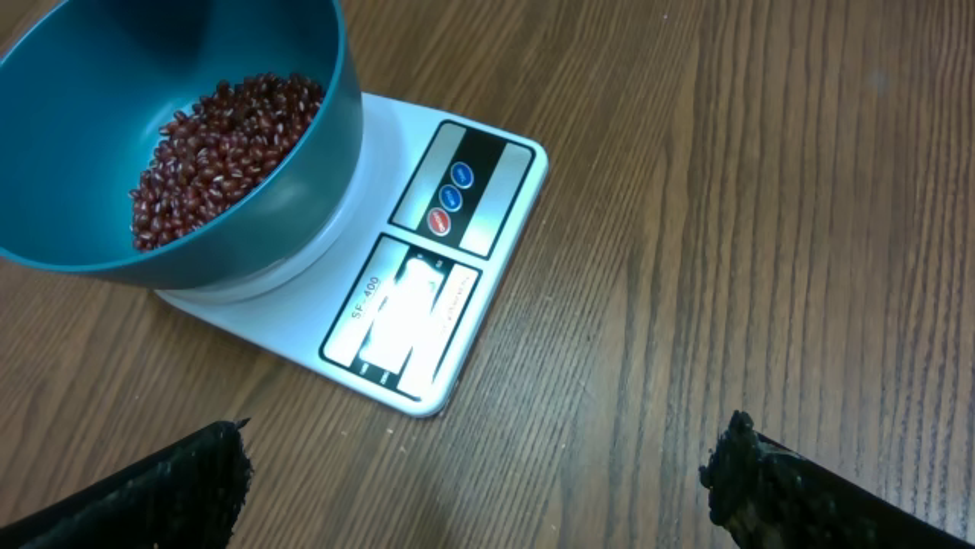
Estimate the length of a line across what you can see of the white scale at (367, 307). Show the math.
True size ≈ 15.0 cm
Edge pixels: (296, 362), (414, 105)
Size in pixels = √((414 − 296)² + (362 − 105)²) = 283 px
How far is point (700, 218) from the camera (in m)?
0.246
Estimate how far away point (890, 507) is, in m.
0.065
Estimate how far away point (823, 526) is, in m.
0.068
